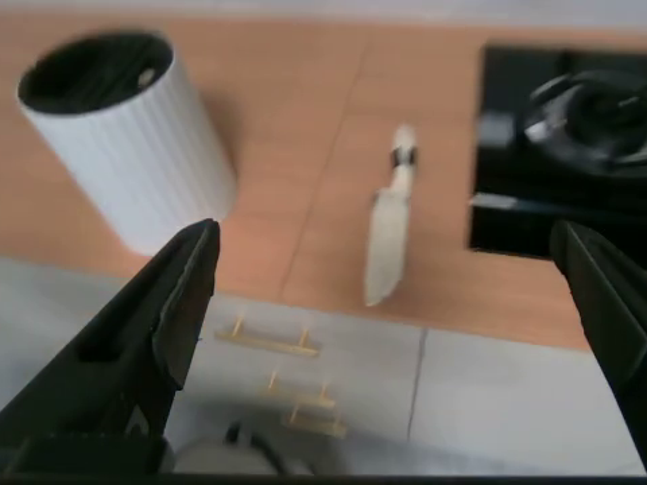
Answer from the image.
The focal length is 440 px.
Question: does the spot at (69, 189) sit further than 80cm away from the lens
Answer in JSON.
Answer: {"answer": false}

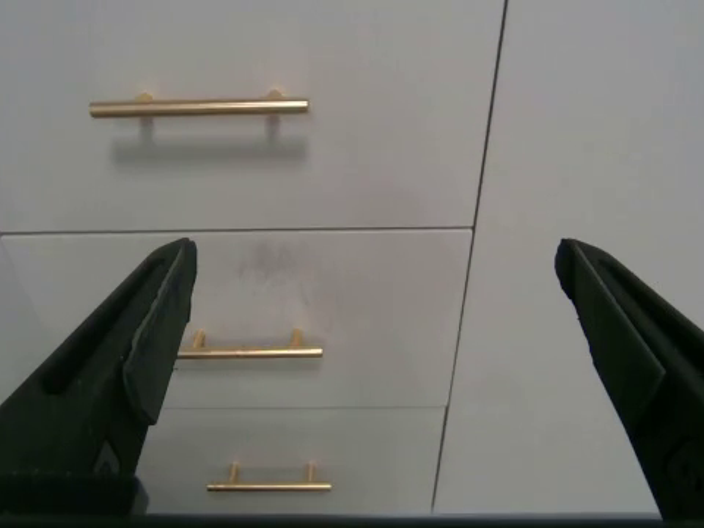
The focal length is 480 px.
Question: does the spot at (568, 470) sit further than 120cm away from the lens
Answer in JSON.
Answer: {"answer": false}

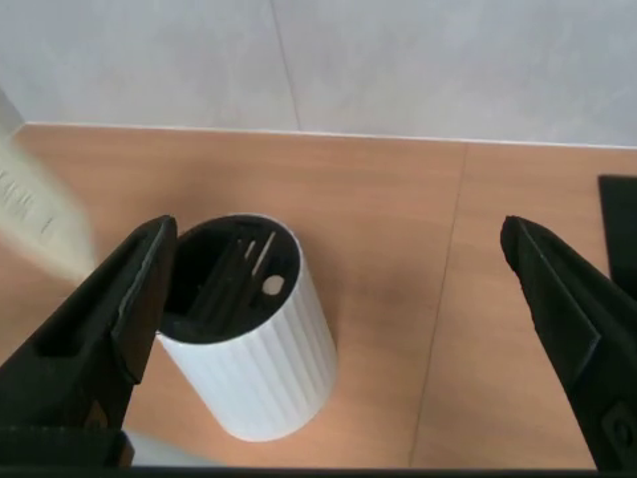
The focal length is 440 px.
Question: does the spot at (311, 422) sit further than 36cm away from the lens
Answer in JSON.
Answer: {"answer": true}

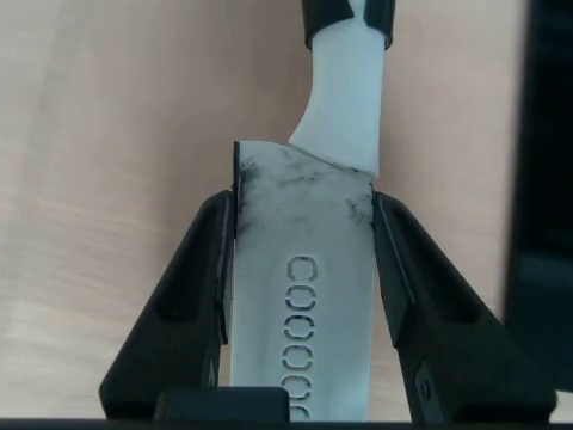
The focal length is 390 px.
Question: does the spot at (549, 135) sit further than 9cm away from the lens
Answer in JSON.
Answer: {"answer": true}

